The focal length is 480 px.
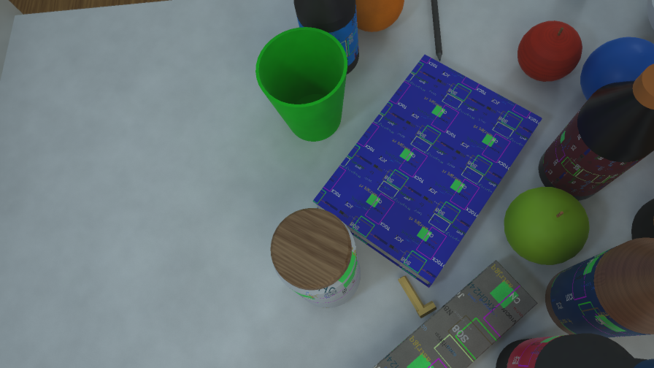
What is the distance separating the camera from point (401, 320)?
1.511 feet

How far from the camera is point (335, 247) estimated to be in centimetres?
35.2

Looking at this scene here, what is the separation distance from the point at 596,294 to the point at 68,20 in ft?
2.166

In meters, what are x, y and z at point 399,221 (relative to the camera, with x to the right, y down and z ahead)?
(0.069, 0.036, 0.462)

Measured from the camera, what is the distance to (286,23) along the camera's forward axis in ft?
1.926

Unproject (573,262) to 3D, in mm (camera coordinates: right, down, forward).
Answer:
(235, 75, 463)

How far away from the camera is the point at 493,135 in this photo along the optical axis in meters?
0.482

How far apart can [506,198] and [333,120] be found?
0.632ft

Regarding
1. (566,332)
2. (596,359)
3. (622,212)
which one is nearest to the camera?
(596,359)

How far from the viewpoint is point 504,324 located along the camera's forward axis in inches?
16.41

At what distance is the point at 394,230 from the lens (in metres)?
0.460

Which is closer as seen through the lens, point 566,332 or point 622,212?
point 566,332

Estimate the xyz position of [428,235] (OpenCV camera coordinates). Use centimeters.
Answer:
(9.5, 4.8, 45.5)

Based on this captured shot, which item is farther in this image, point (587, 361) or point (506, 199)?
point (506, 199)

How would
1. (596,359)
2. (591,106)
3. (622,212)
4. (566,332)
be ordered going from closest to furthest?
(596,359)
(591,106)
(566,332)
(622,212)

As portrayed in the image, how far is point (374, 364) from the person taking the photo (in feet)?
1.477

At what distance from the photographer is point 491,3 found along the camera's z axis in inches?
22.35

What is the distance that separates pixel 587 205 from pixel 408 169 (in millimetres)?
181

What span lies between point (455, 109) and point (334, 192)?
0.151 metres

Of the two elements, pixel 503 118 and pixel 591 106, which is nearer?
pixel 591 106

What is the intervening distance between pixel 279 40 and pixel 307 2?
4.4cm

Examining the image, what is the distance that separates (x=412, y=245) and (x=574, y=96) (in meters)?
0.247

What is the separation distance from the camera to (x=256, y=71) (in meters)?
0.448
